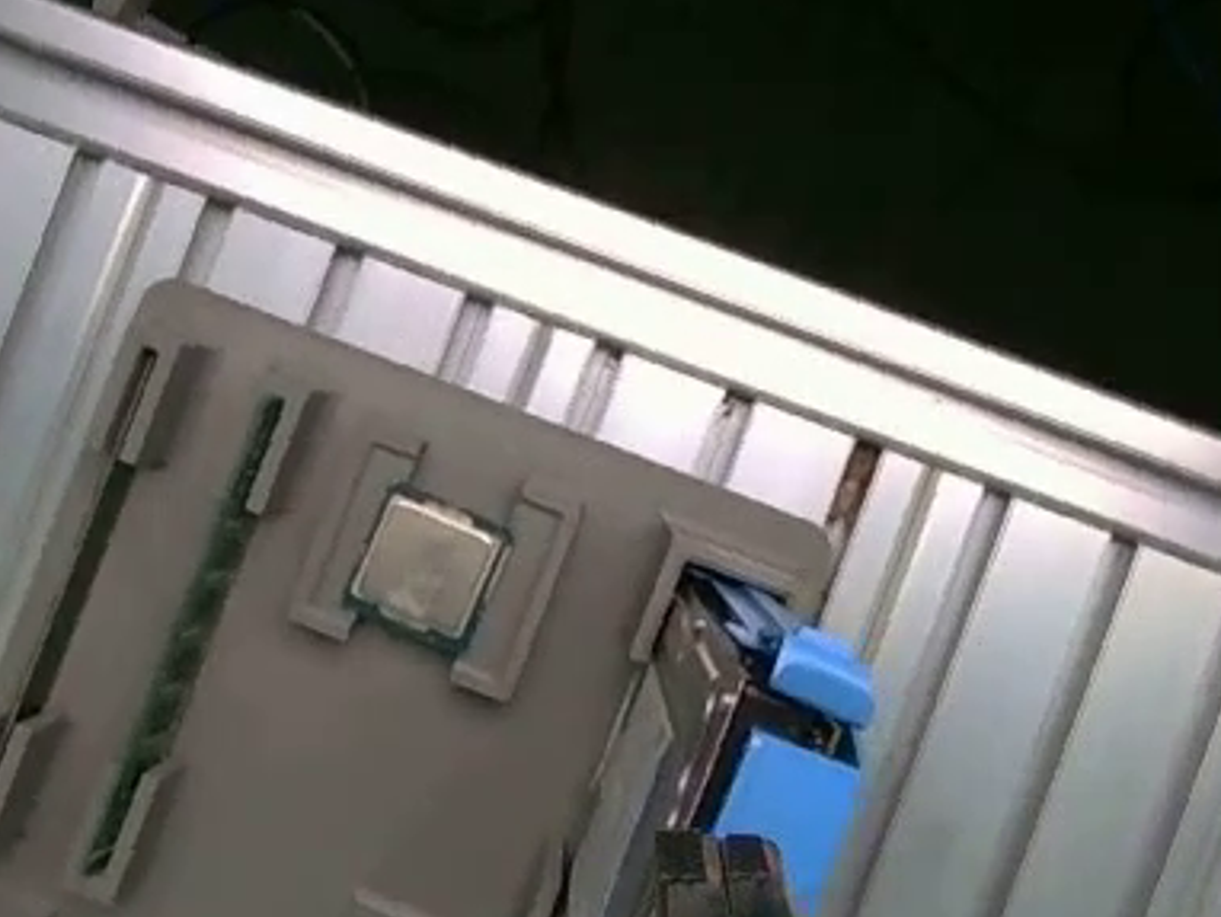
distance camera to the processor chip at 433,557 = 34.4 cm
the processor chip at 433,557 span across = 3.4 cm
